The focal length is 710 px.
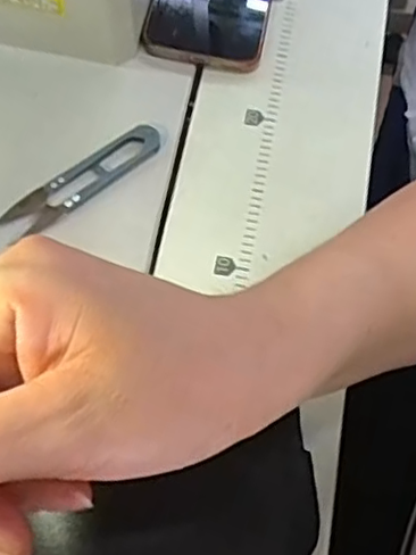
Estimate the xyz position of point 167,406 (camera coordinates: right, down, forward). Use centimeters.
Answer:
(-1.0, 3.4, 19.4)

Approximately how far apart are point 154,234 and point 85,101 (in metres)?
0.094

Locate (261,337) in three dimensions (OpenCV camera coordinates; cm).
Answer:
(1.7, 1.7, 21.6)

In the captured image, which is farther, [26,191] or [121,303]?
[26,191]

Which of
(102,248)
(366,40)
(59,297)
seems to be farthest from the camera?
(366,40)

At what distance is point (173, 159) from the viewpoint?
0.422 m

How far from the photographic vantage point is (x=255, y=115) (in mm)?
431

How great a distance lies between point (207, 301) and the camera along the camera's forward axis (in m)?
0.216

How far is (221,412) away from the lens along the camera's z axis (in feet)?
0.661

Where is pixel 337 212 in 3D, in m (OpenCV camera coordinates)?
(0.075, -0.038, 0.407)

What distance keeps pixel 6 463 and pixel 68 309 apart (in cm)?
3.9

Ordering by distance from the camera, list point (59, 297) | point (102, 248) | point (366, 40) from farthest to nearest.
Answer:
1. point (366, 40)
2. point (102, 248)
3. point (59, 297)

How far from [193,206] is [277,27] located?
0.464 ft

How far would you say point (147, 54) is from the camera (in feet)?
1.448

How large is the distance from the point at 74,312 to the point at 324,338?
0.271 feet

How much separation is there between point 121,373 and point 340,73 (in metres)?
0.310

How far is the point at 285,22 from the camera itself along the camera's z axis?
1.493 ft

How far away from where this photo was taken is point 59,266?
192 mm

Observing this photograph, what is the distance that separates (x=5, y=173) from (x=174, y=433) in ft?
0.859

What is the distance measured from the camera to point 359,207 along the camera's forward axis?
0.406 m

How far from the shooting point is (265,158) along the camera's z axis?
1.376 feet

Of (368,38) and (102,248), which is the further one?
(368,38)
